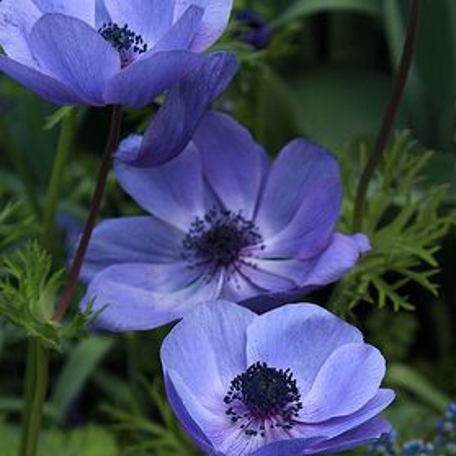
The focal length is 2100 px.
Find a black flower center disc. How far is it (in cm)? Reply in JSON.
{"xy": [219, 239], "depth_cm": 53.5}
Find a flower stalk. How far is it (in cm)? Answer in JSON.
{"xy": [92, 213], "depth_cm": 48.8}
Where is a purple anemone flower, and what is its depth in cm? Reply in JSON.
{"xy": [218, 231], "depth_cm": 53.9}
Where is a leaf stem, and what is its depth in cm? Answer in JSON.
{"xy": [30, 432], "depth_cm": 52.0}
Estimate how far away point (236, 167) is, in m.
0.539
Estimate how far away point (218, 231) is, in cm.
53.9
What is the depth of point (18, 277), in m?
0.495
